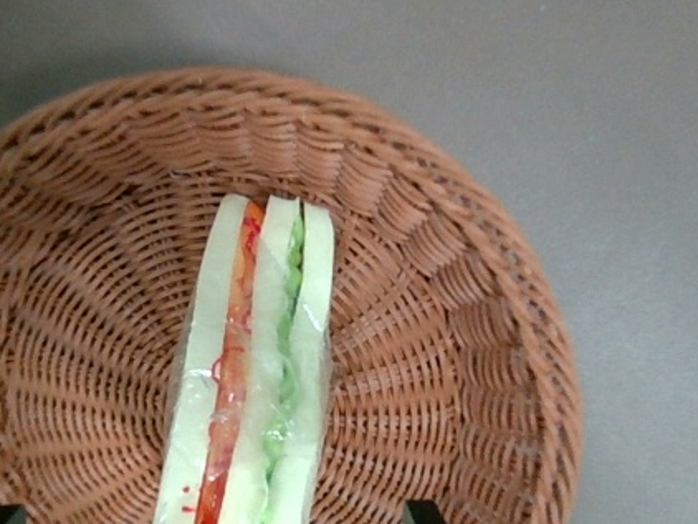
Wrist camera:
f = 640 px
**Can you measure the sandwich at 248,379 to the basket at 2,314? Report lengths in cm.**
Roughly 14.3 cm.

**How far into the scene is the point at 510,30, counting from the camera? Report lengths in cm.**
28.8 cm.

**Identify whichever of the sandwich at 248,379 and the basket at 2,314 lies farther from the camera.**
It would be the basket.

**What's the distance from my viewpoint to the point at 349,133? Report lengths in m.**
About 0.232 m.

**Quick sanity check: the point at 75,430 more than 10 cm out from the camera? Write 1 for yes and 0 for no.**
1

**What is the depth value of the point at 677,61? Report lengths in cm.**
29.1 cm, roughly.

